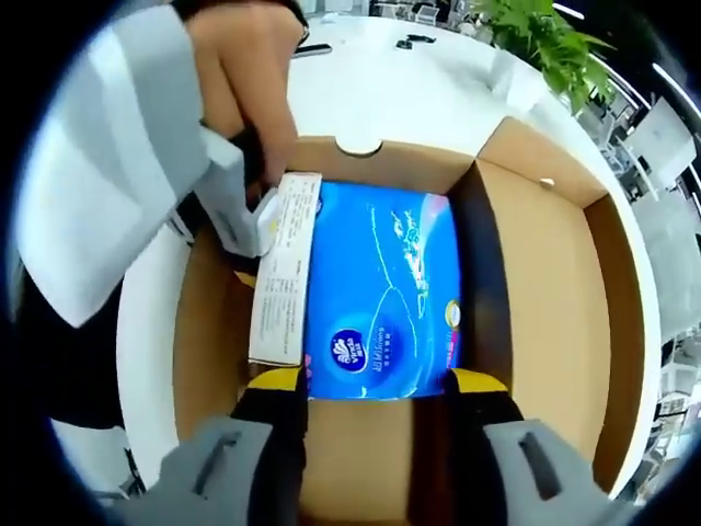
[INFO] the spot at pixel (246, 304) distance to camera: 15.1 cm
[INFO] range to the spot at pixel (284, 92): 6.3 cm
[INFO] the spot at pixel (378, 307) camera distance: 12.1 cm
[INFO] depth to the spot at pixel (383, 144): 12.4 cm
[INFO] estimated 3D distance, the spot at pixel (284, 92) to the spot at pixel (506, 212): 12.9 cm
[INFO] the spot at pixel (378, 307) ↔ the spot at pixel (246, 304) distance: 9.8 cm
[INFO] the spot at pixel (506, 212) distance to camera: 11.6 cm
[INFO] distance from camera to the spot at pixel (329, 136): 12.3 cm
